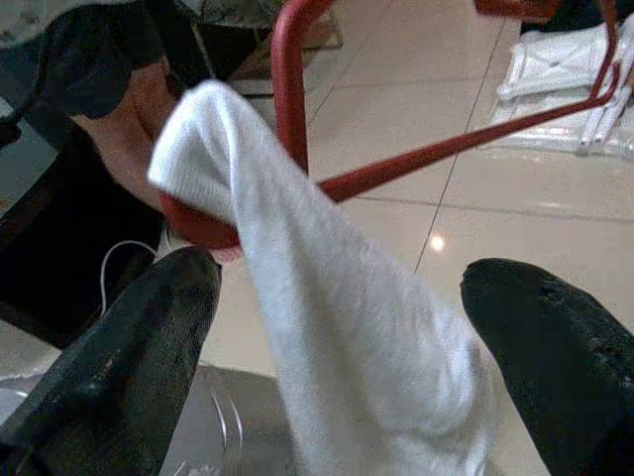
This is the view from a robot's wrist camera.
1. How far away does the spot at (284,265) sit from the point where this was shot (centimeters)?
8.8 cm
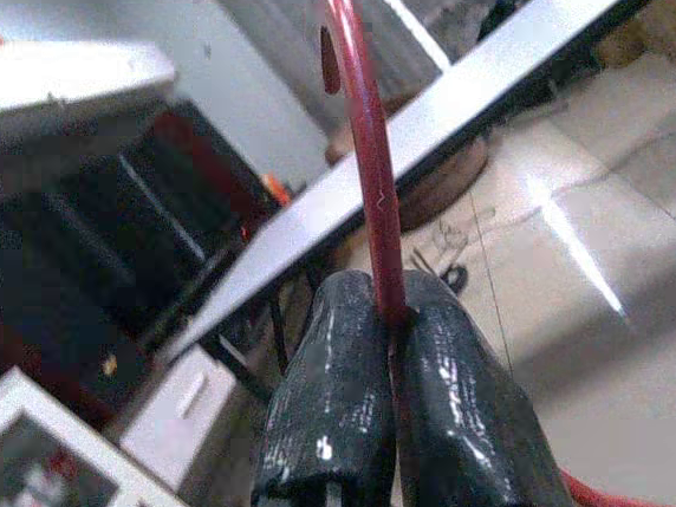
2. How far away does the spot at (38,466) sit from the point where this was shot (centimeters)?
107.4 cm
